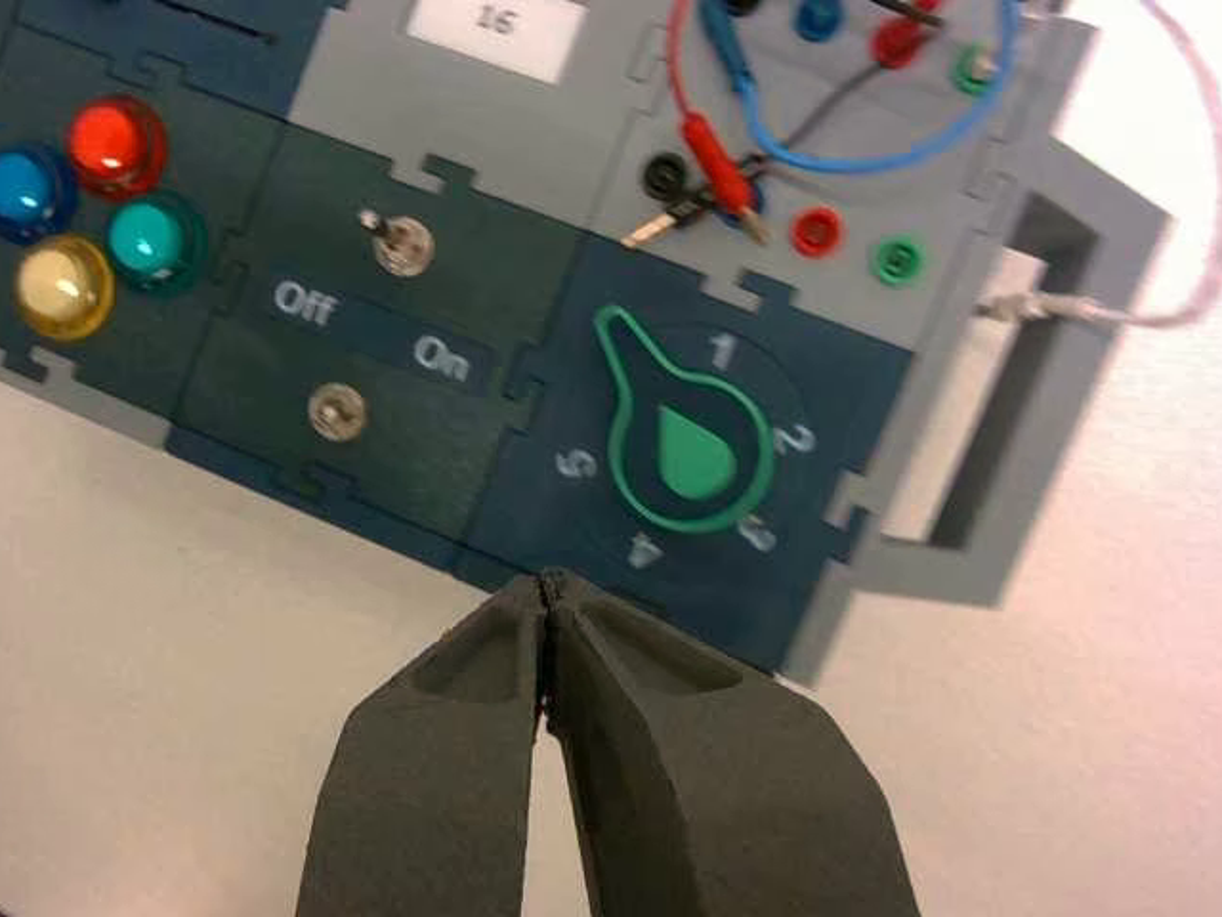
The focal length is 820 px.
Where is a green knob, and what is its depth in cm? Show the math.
Pixel: (688, 446)
Edge pixels: (612, 424), (760, 409)
Span in pixels = sqrt((760 - 612)^2 + (424 - 409)^2) = 149 px
Actual span: about 3.9 cm
Depth = focal length * actual span / span in pixels = 820 * 3.9 / 149 = 21.5 cm
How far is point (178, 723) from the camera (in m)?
0.352
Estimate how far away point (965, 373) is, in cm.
26.1
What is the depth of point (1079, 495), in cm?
29.8
